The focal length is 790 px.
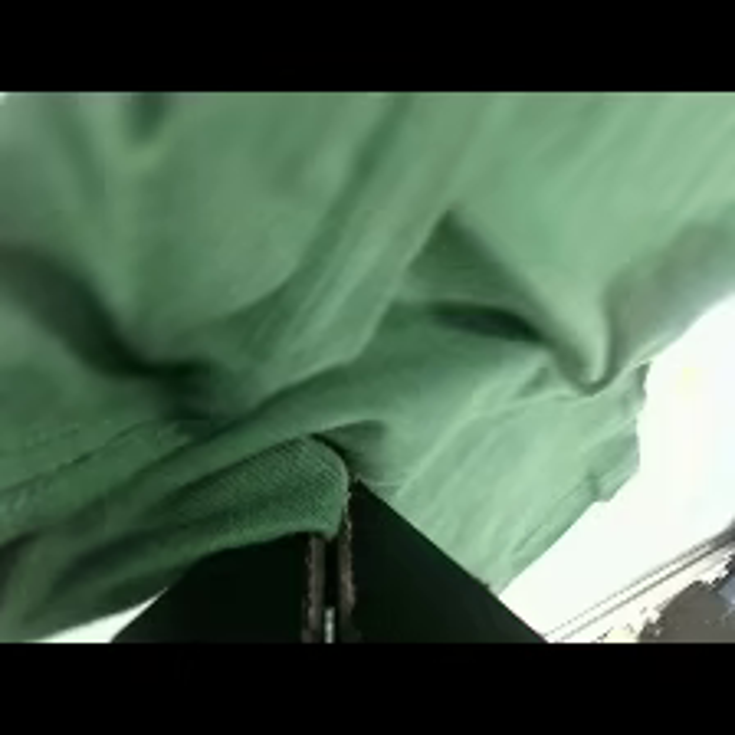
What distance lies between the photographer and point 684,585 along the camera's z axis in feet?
1.796
